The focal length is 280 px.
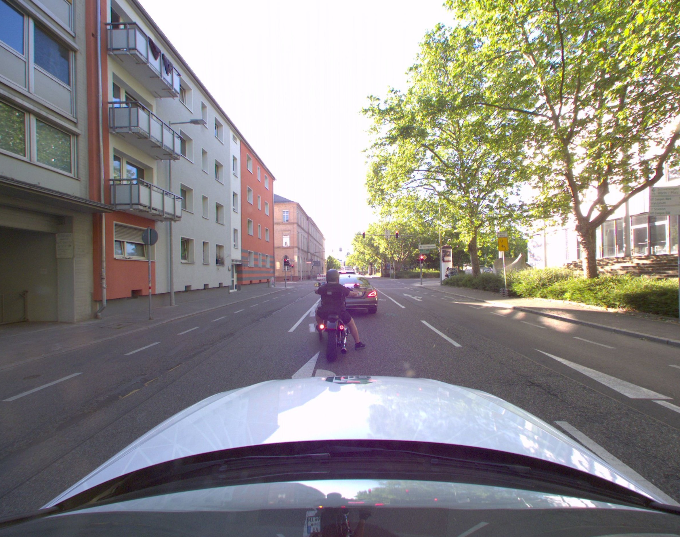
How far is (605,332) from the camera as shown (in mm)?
6835

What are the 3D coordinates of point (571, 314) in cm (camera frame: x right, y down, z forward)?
(756, 147, 898)

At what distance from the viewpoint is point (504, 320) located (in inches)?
332

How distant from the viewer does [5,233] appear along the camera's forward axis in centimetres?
928

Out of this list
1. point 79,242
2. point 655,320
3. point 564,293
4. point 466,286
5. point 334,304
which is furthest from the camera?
point 466,286

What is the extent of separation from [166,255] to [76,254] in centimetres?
414

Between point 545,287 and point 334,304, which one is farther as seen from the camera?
point 545,287

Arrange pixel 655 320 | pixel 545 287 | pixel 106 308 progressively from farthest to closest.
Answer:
pixel 545 287, pixel 106 308, pixel 655 320

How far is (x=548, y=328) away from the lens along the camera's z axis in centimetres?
732

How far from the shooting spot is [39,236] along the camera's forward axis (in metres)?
9.24

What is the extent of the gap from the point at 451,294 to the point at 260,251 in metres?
17.7

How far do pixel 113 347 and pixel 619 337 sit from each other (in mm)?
11562

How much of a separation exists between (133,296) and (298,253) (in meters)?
38.9

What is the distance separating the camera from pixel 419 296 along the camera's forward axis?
16.6 m

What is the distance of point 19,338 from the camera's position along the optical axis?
23.1 ft

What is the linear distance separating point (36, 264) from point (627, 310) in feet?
62.4

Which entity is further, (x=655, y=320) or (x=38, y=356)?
(x=655, y=320)

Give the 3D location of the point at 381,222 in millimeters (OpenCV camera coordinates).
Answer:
(7923, -8479, 52699)

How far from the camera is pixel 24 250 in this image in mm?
9282

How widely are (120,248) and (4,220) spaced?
3.46 meters

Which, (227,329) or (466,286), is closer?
(227,329)

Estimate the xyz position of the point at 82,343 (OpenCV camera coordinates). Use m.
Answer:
(-6.19, 1.79, 6.81)

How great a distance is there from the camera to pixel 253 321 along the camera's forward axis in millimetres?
9190
